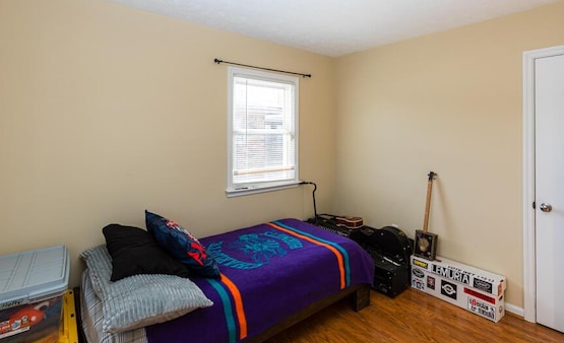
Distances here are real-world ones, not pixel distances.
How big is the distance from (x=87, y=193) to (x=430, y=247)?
3.13 meters

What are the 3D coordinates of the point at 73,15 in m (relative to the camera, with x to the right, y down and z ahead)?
(-1.54, -1.15, 2.15)

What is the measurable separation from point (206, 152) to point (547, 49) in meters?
2.99

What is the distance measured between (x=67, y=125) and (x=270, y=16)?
1.85 metres

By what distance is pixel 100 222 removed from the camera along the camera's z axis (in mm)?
2345

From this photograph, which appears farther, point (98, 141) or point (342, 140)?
point (342, 140)

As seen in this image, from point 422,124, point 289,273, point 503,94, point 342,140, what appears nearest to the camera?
point 289,273

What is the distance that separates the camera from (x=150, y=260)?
6.00ft

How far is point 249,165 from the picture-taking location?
3.27 metres

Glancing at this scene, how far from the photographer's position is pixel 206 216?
2.94 metres

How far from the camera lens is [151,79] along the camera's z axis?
253cm

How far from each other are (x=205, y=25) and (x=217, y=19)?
207 mm

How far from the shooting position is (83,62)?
2.21 meters

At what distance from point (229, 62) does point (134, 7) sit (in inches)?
36.2

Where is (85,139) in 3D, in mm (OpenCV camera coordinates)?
(-1501, -247, 2254)

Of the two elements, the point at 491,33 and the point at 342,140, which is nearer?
the point at 491,33

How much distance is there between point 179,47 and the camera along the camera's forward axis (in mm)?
2661

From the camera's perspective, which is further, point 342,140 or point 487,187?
point 342,140

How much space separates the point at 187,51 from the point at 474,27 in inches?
104

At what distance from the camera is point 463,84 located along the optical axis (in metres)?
2.81

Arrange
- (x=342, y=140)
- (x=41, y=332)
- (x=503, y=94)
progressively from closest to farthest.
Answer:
1. (x=41, y=332)
2. (x=503, y=94)
3. (x=342, y=140)

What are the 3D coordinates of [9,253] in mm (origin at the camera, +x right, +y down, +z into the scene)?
(-1851, 553, 2017)

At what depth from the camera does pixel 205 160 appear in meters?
2.91
